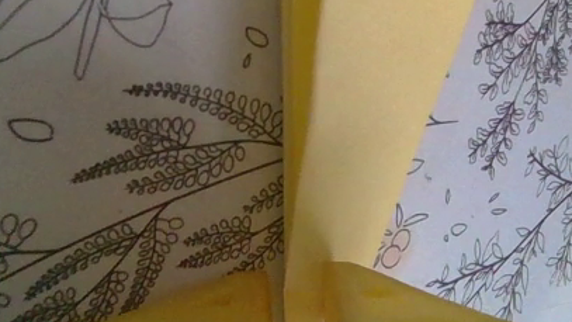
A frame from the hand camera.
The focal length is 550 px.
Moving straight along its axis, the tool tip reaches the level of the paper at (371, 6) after 0.7 in.
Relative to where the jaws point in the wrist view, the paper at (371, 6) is 1.8 in up.
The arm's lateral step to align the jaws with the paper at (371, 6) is 0.5 in right.
